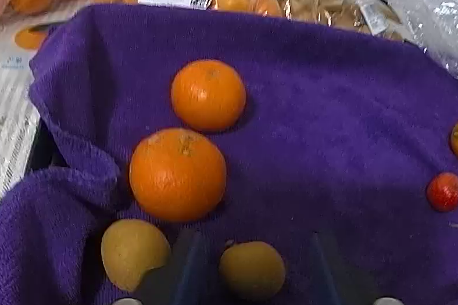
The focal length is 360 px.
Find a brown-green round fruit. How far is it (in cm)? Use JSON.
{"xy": [250, 268], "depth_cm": 12.6}
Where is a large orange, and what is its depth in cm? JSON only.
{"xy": [176, 168], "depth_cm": 13.6}
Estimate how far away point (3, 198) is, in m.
0.101
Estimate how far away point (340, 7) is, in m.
0.285
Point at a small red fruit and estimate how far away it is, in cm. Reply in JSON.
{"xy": [444, 192], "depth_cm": 18.6}
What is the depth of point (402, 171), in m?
0.210
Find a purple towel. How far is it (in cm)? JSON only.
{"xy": [341, 136], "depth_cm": 21.9}
